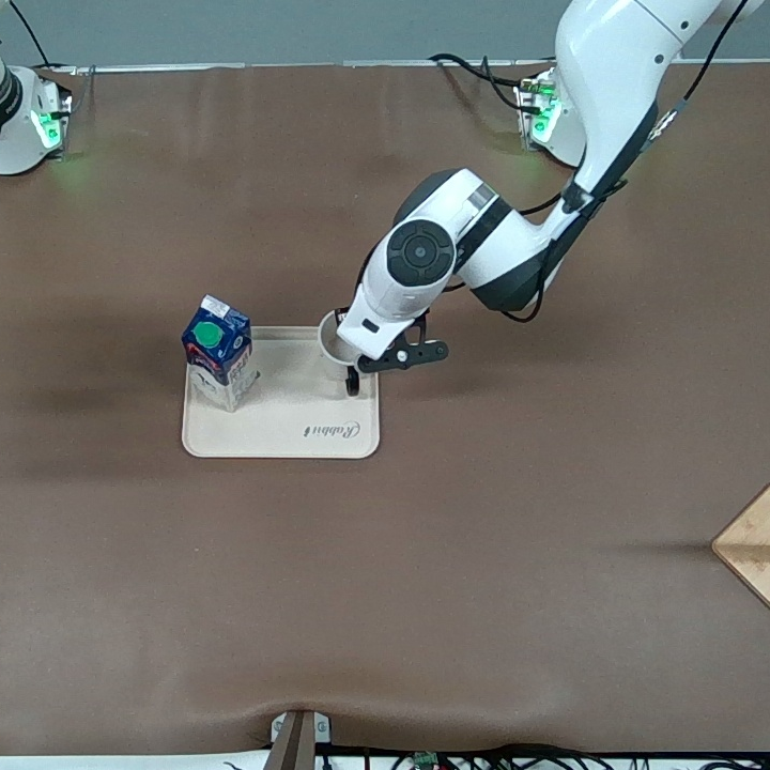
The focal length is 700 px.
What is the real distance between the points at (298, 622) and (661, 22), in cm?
82.3
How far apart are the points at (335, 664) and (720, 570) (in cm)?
57.0
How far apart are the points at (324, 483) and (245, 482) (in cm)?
12.1
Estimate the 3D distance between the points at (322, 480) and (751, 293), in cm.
78.4
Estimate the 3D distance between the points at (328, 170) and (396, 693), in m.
0.87
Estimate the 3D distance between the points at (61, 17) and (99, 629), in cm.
224.3
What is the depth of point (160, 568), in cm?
103.7
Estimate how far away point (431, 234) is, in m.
0.71
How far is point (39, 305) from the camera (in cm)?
119.1
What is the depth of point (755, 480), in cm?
106.3
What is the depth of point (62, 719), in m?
0.97
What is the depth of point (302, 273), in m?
1.21
